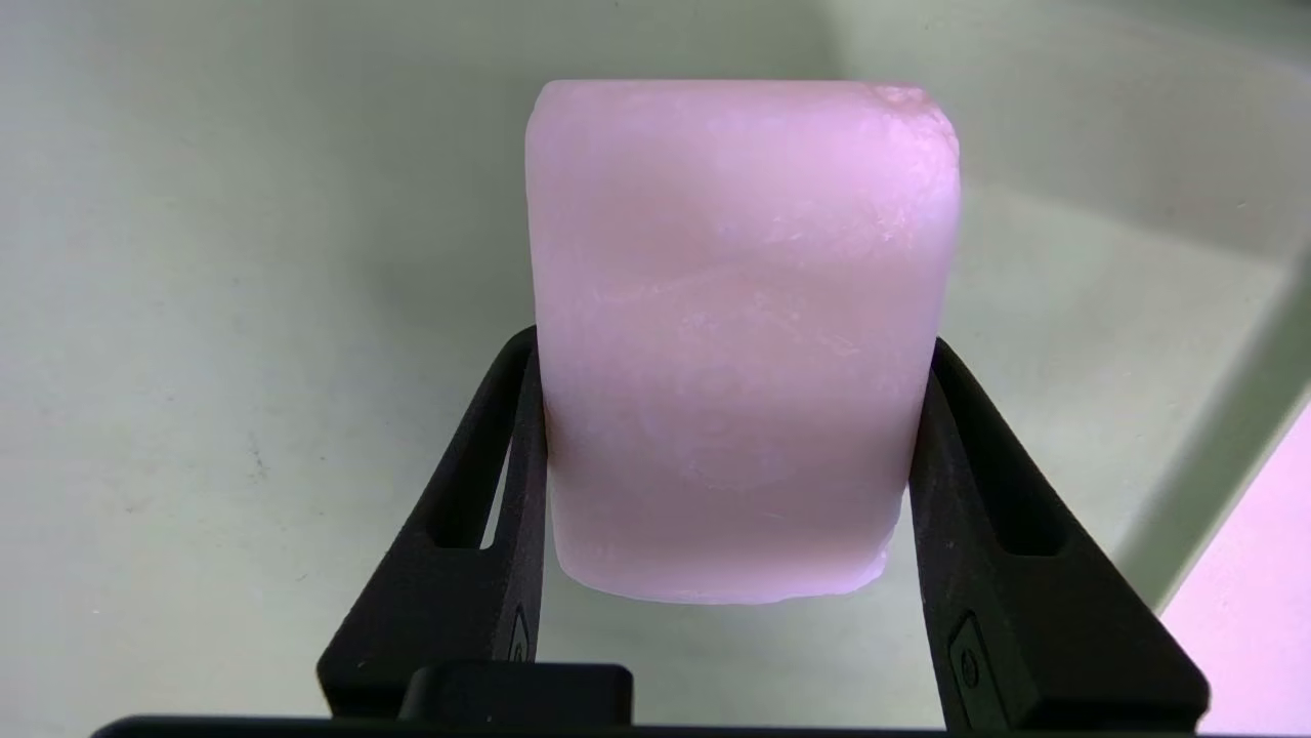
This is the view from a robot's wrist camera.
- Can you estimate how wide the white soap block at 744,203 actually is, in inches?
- about 2.4 inches
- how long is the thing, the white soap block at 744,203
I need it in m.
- about 0.085 metres
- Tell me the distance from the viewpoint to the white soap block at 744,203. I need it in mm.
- about 91 millimetres
